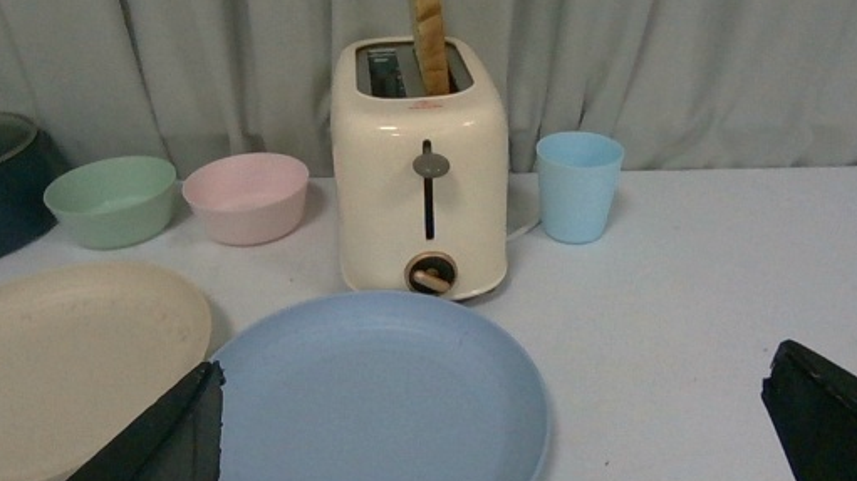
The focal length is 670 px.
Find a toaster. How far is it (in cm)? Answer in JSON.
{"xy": [421, 161], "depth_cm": 44.5}
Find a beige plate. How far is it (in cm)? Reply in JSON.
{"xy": [4, 393], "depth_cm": 45.4}
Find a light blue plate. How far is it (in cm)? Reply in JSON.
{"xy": [388, 416], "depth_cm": 42.7}
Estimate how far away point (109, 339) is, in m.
0.500
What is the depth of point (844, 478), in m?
0.084
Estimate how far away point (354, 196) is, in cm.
48.4
